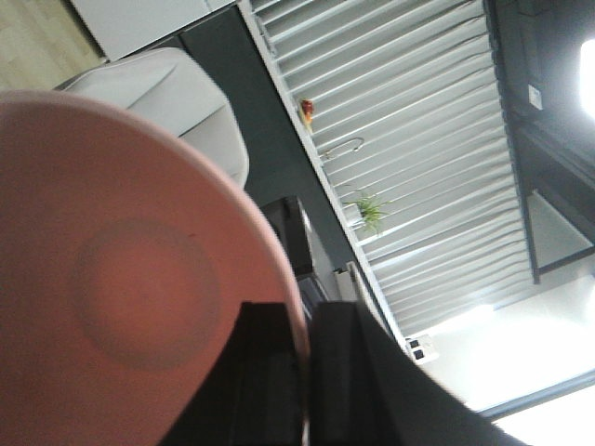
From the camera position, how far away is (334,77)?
335.5cm

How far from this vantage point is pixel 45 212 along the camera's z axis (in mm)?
159

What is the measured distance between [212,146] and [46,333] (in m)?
0.979

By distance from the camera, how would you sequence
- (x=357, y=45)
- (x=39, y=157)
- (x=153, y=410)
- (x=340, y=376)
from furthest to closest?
(x=357, y=45), (x=153, y=410), (x=39, y=157), (x=340, y=376)

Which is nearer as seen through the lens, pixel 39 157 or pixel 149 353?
pixel 39 157

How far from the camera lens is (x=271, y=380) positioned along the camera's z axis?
88 mm

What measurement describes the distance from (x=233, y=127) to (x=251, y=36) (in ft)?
6.905

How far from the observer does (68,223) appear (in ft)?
0.539

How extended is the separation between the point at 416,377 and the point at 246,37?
3192 mm

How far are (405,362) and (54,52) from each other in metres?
2.695

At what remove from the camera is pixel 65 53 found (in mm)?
2442

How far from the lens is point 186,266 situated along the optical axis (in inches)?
6.63

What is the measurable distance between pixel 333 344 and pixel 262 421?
25mm

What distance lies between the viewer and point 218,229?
155 millimetres

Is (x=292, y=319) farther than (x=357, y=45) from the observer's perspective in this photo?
No

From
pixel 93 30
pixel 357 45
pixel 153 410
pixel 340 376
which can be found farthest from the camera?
pixel 357 45

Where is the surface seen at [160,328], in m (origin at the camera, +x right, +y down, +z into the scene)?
(-0.050, 0.044, 0.172)

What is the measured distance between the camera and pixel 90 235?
16.8 centimetres

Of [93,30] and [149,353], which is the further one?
[93,30]

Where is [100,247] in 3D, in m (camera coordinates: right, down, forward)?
(-0.071, 0.013, 0.169)

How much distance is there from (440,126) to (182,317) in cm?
364.6

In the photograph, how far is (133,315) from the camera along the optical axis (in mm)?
173

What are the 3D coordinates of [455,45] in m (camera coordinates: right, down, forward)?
(1.140, -1.183, 3.279)
